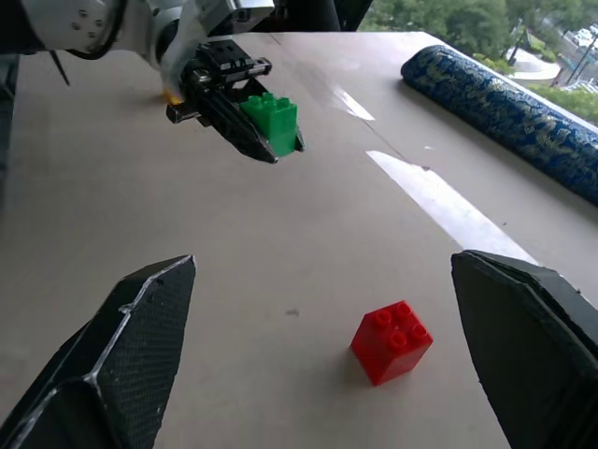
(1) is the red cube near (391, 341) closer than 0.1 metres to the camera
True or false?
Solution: false
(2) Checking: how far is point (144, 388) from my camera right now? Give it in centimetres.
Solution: 7 centimetres
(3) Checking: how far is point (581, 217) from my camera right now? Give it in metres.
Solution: 0.41 metres
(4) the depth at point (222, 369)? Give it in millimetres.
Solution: 223 millimetres
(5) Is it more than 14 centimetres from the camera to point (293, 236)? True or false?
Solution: true
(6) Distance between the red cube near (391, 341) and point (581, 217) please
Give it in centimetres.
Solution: 35 centimetres
